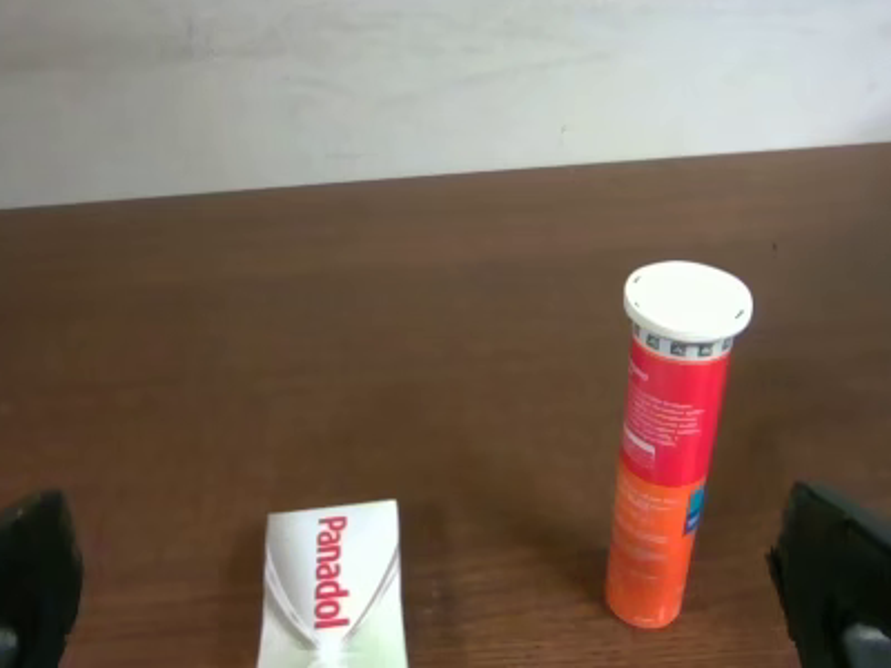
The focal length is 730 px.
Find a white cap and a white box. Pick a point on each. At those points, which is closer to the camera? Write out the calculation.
White cap: at (687, 301), depth: about 19.9 cm
White box: at (330, 546), depth: about 26.2 cm
Comparison: 19.9 < 26.2
Closer: white cap
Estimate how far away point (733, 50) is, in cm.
59.0
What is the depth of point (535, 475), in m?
0.327
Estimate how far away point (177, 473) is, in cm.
34.0
